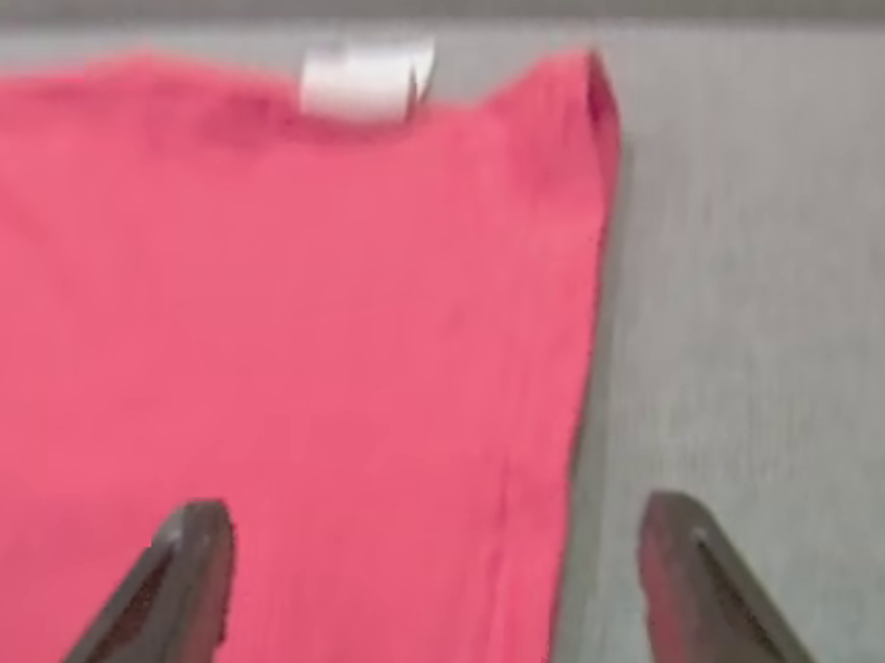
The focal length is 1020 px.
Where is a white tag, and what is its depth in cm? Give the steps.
Pixel: (365, 81)
Edges: (301, 80), (430, 80)
Span in the image = 430 − 301 = 129 px
Real span ≈ 3.1 cm
Distance = focal length × real span ÷ span in the image = 1020 × 3.1 ÷ 129 = 24.5 cm
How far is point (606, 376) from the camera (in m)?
0.20
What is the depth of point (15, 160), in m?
0.25
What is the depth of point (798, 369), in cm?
20.2
